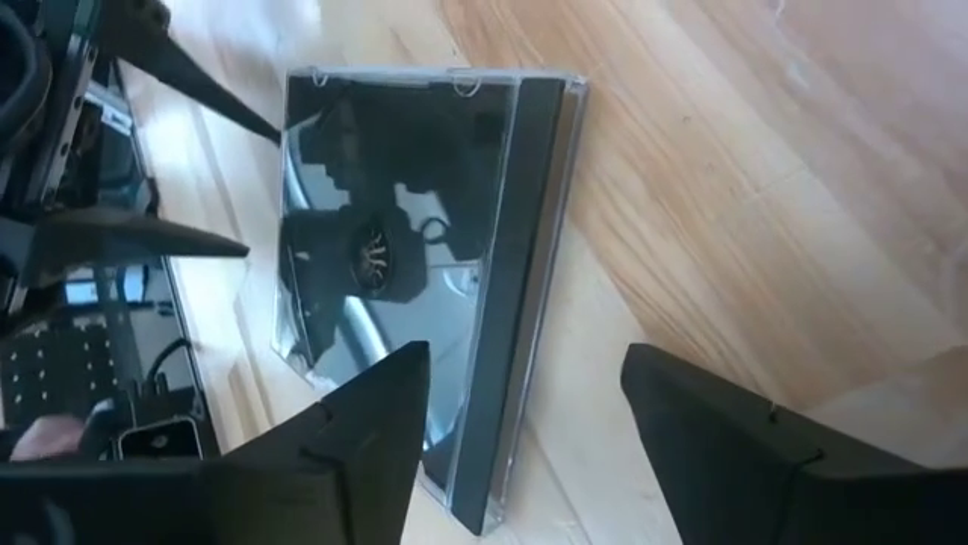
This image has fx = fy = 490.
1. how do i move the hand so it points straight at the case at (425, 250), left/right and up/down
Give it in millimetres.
left 27 millimeters and up 16 millimeters
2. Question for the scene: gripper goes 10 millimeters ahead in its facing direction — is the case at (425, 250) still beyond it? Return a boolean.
true
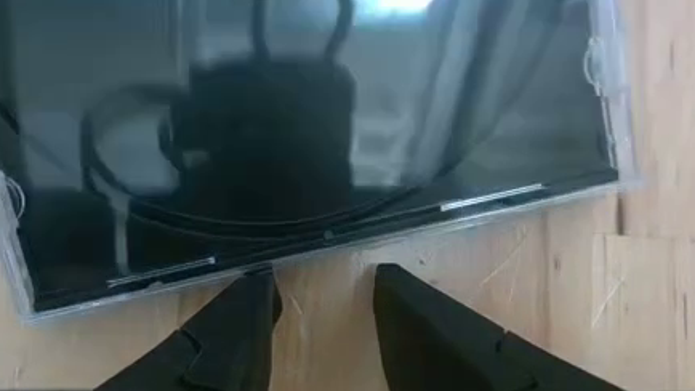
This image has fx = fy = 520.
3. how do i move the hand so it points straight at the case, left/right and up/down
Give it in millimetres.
left 11 millimeters and up 41 millimeters
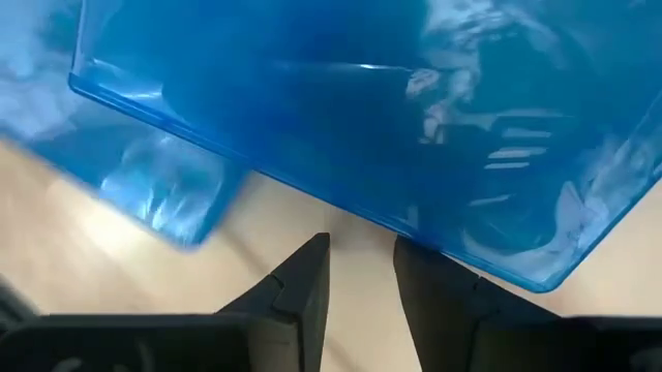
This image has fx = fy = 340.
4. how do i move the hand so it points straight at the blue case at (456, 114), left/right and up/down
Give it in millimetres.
right 21 millimeters and up 44 millimeters
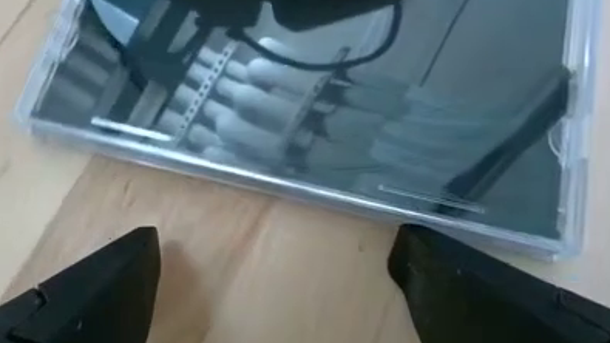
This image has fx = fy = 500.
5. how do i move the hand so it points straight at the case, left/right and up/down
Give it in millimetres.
right 10 millimeters and up 41 millimeters
